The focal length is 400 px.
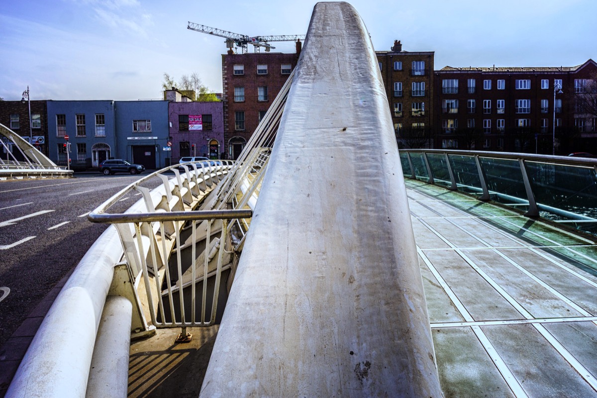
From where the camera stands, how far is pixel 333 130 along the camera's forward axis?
2.21m

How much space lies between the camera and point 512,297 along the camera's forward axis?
9.59 feet

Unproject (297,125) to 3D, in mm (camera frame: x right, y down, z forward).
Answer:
(-4, -428, 2291)

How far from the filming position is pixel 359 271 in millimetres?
1603

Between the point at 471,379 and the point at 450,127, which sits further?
the point at 450,127

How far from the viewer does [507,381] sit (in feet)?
6.53

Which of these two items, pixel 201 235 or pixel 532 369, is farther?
pixel 201 235

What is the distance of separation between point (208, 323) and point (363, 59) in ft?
7.37

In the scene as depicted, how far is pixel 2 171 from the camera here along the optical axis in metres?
19.9

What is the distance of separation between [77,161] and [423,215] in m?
47.0

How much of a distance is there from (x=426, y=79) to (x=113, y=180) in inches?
1646

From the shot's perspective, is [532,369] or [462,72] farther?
[462,72]

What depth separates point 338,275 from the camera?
160 cm

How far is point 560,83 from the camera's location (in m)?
53.8

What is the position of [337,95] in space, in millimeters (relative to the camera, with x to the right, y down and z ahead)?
(238, -641, 2445)

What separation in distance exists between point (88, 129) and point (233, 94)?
16.9 m

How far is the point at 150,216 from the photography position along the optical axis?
2.34 metres

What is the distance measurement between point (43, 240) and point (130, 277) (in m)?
4.76

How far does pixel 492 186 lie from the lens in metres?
7.17

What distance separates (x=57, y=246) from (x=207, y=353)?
457 centimetres

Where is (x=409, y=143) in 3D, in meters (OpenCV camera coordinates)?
(13.41, -6.69, 47.69)

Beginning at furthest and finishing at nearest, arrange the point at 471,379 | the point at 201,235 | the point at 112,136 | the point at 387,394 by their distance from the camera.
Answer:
1. the point at 112,136
2. the point at 201,235
3. the point at 471,379
4. the point at 387,394

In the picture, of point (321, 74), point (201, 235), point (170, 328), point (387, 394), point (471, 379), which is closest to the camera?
point (387, 394)
